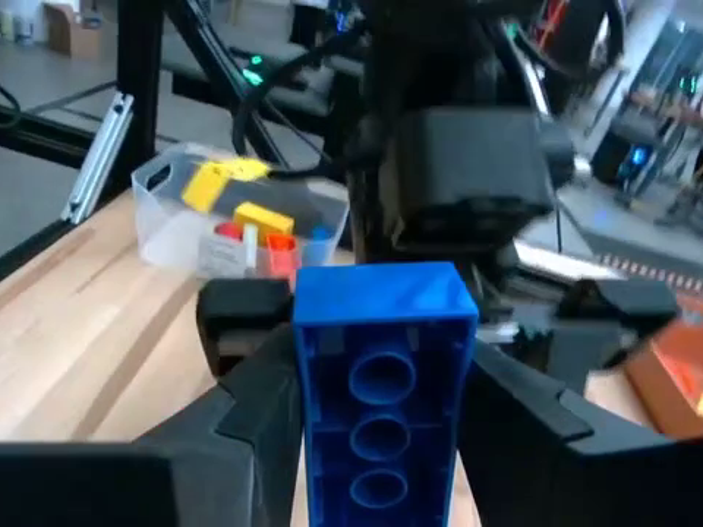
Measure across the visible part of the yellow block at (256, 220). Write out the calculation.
Real span ≈ 6.4 cm
Edge pixels: (235, 213), (290, 233)
Span in pixels = √((290 - 235)² + (233 - 213)²) = 59 px
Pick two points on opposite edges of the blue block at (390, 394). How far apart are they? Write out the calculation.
Real span ≈ 2.9 cm
Edge pixels: (303, 394), (460, 394)
Span in pixels = 460 - 303 = 157 px
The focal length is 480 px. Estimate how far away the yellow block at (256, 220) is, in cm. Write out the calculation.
Depth = focal length · real span / span in pixels = 480 · 6.4 / 59 = 52.1 cm
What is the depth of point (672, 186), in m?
4.189
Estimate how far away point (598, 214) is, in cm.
366.9
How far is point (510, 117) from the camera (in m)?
0.153
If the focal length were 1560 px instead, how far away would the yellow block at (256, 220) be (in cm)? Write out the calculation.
Depth = focal length · real span / span in pixels = 1560 · 6.4 / 59 = 169.2 cm
